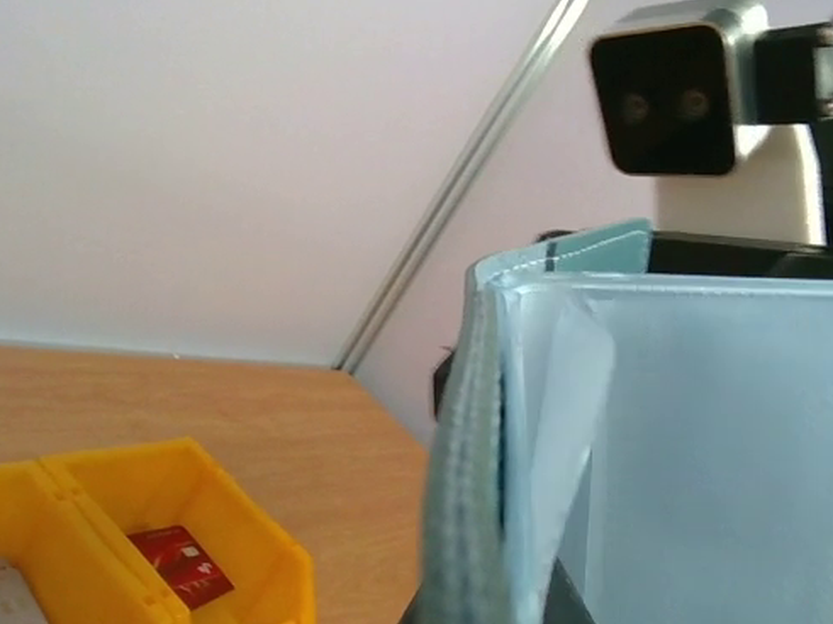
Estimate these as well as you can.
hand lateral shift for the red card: 219 mm to the left.
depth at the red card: 460 mm.
